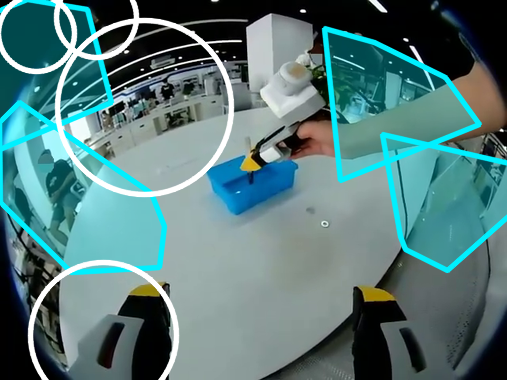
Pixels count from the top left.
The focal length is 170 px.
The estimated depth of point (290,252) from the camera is 26.0 cm.
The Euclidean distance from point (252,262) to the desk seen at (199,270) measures 8.8 cm.
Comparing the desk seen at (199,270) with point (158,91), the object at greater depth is point (158,91).
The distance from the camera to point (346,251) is 25.0 cm.
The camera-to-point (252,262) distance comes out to 24.9 cm.
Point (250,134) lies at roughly 64.7 cm from the camera.
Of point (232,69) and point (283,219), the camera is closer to point (283,219).
